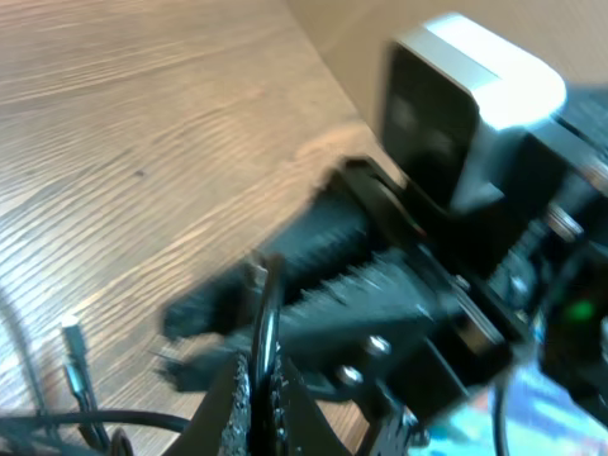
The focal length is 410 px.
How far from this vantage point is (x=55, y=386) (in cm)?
34.9

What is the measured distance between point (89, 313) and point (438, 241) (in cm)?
35.9

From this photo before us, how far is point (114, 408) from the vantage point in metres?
0.376

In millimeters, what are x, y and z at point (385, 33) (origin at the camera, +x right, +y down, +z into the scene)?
(148, -357, 770)

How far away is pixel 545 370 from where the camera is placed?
0.672ft

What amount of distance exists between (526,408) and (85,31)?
1165mm

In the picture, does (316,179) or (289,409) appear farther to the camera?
(316,179)

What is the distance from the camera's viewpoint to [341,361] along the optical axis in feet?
0.482

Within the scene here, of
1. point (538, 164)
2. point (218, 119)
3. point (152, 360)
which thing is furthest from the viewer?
point (218, 119)

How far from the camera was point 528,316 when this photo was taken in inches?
7.67

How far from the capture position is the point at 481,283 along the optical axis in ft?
0.483

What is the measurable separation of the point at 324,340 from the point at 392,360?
0.103ft

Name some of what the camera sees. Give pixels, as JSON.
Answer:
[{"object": "cables", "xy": [267, 310]}]

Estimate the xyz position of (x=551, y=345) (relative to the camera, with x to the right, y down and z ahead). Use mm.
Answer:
(119, 57, 209)

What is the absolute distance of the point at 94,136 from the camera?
1.498 feet

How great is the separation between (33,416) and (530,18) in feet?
2.690

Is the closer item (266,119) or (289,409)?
(289,409)

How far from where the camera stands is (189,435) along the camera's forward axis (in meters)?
0.058
